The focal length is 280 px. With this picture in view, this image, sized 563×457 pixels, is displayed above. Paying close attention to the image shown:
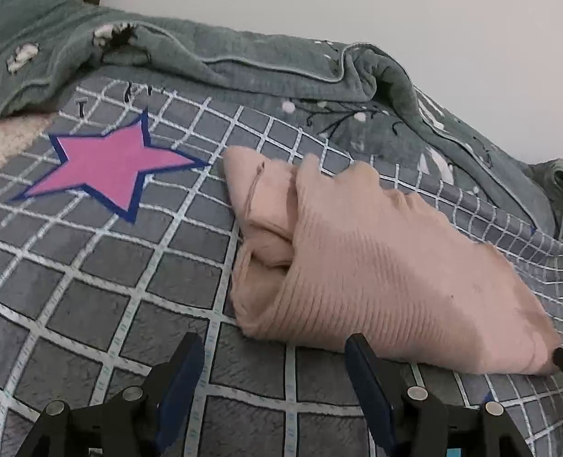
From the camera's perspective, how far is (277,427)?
97mm

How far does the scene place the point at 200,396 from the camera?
98 mm

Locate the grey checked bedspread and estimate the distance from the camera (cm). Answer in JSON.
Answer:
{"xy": [96, 278], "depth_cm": 12.5}

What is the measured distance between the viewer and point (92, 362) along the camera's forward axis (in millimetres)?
90

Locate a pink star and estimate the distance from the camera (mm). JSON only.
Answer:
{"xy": [115, 168], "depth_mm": 214}

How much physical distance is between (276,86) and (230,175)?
0.743ft

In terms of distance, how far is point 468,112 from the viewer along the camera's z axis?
0.693 metres

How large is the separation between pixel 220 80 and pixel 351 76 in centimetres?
20.4

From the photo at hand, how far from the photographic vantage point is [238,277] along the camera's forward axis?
0.155m

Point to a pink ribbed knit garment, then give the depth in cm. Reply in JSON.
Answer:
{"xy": [375, 264], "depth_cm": 15.9}

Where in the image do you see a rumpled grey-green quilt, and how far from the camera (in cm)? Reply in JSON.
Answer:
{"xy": [233, 54], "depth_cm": 36.1}

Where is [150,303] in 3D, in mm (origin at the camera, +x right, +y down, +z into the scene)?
(-65, 36, 126)

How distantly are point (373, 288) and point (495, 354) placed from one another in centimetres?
12.7

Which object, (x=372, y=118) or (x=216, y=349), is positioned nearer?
(x=216, y=349)

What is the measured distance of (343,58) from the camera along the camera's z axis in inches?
15.52

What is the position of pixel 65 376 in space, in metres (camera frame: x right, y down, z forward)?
(-0.091, 0.058, 0.079)

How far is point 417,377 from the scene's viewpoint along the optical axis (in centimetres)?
14.1

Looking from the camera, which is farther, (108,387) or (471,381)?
(471,381)

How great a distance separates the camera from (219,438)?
8.6 cm

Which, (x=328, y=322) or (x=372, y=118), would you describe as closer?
(x=328, y=322)

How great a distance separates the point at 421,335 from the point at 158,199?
20.3 cm
